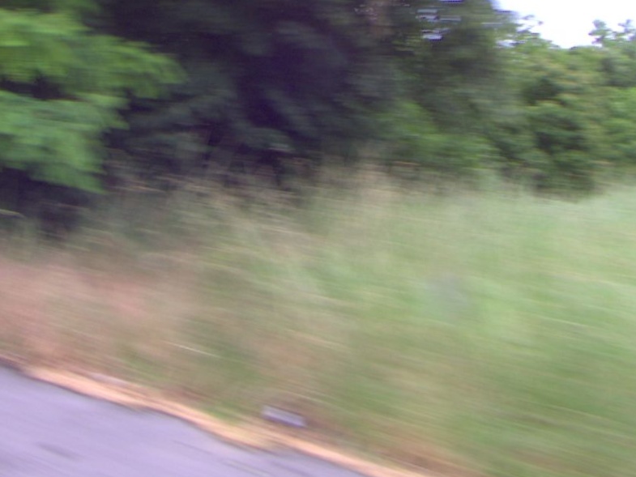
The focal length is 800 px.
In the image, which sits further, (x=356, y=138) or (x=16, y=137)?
(x=356, y=138)

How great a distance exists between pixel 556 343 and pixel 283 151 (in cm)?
412

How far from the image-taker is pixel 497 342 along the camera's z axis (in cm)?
526

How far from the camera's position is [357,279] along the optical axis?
6079 millimetres

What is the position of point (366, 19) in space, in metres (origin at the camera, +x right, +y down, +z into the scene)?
(0.54, -2.44, 9.29)

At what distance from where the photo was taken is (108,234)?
6.59 meters

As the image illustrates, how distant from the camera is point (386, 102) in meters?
8.91

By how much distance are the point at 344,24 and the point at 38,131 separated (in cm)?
423

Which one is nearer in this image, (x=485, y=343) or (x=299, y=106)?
(x=485, y=343)

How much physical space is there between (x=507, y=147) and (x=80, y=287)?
11.2 m

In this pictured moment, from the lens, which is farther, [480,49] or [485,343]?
[480,49]

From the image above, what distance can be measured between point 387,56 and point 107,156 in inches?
147

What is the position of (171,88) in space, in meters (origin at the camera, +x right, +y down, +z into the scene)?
(-1.34, -1.32, 7.12)

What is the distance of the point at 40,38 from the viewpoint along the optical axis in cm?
528

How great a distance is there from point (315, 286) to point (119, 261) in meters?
1.77

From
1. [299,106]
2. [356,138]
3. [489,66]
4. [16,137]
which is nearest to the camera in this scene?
[16,137]

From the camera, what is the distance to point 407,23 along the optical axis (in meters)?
9.10

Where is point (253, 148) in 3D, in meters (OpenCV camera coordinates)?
(-0.73, -0.96, 8.79)

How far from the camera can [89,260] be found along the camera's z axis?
6.46m

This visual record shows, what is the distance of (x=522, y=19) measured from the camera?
29.4ft

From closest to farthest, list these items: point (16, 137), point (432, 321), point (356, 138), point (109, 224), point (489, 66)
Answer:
point (16, 137), point (432, 321), point (109, 224), point (489, 66), point (356, 138)

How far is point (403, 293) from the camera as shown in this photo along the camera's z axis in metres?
5.63

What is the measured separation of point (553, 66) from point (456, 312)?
1176 cm
